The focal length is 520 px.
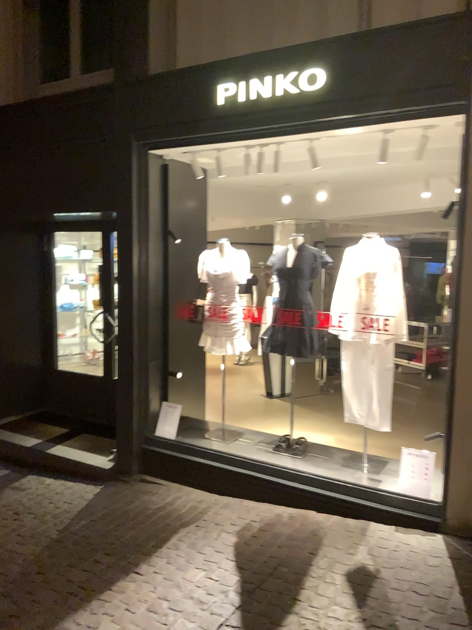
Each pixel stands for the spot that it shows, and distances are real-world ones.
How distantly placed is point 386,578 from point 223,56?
12.6ft

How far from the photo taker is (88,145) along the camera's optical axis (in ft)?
15.3

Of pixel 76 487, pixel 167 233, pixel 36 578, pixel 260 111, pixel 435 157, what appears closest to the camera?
pixel 36 578

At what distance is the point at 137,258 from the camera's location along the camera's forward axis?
4.40m

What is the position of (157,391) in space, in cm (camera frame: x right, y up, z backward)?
(-71, -75, -477)

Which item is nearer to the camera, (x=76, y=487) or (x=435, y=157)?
(x=435, y=157)

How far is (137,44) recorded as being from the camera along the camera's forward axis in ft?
13.9

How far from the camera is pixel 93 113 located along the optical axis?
4.57m

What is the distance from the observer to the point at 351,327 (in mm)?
3816

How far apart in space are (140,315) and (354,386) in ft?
6.06

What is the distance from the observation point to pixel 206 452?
4281mm

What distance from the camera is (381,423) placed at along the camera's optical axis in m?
3.96

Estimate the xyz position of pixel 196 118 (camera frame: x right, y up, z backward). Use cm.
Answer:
(-29, 144, -399)

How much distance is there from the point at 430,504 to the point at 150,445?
2.29m

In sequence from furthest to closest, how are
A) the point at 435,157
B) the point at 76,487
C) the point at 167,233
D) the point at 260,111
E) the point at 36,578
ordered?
the point at 167,233, the point at 76,487, the point at 435,157, the point at 260,111, the point at 36,578

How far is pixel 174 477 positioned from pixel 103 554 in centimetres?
118

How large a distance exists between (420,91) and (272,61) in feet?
3.45

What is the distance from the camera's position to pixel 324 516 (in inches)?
140

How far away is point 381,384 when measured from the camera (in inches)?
153

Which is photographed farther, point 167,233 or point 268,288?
point 167,233

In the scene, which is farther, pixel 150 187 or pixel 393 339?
pixel 150 187

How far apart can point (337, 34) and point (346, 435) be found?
10.5 feet

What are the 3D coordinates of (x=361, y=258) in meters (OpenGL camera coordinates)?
(0.91, 0.36, -3.78)
